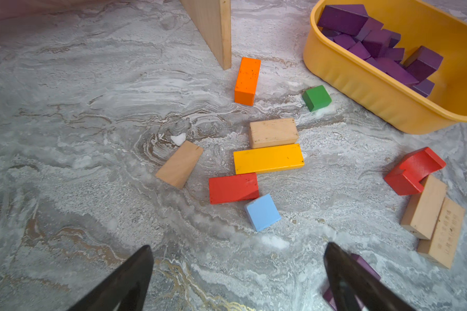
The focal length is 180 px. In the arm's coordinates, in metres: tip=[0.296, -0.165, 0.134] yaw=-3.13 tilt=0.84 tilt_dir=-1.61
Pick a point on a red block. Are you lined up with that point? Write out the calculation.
Red block: pixel (233, 188)
Spot straight below the gripper: (234, 236)
Error right in the picture ≈ -0.002 m
Error up in the picture ≈ 0.052 m
Picture right, in the arm's axes = (cos(yaw), sin(yaw)) = (cos(-3.13), sin(-3.13)) = (-1.000, -0.012)
Picture up, in the arm's axes = (-sin(yaw), cos(yaw)) = (0.012, -1.000)
Move = error right × picture right + error up × picture up = -0.002 × (-1.000, -0.012) + 0.052 × (0.012, -1.000) = (0.003, -0.052) m
Goal = tip + move = (0.296, -0.165) + (0.003, -0.052) = (0.299, -0.217) m
Length of the move = √(0.003² + (-0.052)²) = 0.052 m
Lined up (within 0.02 m)? 0.052 ≥ 0.02, so no
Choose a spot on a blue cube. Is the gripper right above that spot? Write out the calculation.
Blue cube: pixel (262, 212)
Spot straight below the gripper: (234, 236)
Error right in the picture ≈ 0.030 m
Error up in the picture ≈ 0.025 m
Picture right, in the arm's axes = (cos(yaw), sin(yaw)) = (cos(-3.13), sin(-3.13)) = (-1.000, -0.012)
Picture up, in the arm's axes = (-sin(yaw), cos(yaw)) = (0.012, -1.000)
Move = error right × picture right + error up × picture up = 0.030 × (-1.000, -0.012) + 0.025 × (0.012, -1.000) = (-0.030, -0.025) m
Goal = tip + move = (0.296, -0.165) + (-0.030, -0.025) = (0.266, -0.190) m
Length of the move = √((-0.030)² + (-0.025)²) = 0.039 m
Lined up (within 0.02 m)? 0.039 ≥ 0.02, so no
